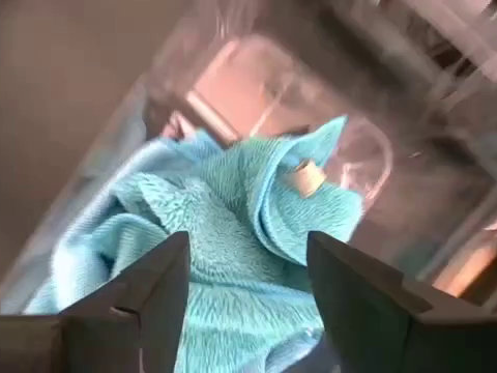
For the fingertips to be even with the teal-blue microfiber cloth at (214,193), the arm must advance 7.2 cm.
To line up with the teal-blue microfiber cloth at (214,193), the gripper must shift left.
